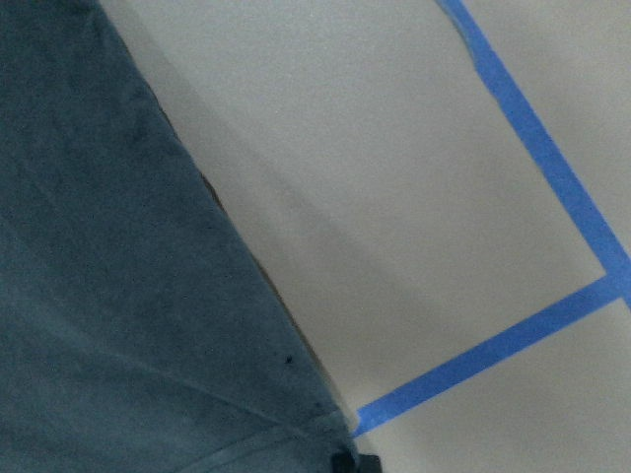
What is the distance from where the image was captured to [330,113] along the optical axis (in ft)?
0.641

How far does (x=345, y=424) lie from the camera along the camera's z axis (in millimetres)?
179

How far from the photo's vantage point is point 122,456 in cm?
19.0

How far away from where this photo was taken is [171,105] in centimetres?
20.8

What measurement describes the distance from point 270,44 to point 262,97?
23 mm

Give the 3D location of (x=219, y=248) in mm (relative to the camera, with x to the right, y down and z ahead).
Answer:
(-42, 6, 195)

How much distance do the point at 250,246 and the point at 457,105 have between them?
0.346 ft

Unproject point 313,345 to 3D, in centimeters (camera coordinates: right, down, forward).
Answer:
(-0.2, 4.8, 19.7)

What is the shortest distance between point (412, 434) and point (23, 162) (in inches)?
8.13

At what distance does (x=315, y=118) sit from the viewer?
0.197m

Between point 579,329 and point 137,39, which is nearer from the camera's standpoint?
point 579,329

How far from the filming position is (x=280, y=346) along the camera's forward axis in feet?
0.620

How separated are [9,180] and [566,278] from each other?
0.785ft

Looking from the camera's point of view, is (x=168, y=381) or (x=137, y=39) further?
(x=137, y=39)

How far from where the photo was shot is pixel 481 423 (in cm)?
18.6

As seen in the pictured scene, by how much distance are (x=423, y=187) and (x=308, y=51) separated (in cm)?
7.7

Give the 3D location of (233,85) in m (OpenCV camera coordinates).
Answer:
(-0.037, -0.067, 0.203)

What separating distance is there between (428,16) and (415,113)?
4.0cm

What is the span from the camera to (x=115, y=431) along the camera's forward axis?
18.9 centimetres

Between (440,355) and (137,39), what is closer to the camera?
(440,355)

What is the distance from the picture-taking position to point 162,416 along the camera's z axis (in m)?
0.186
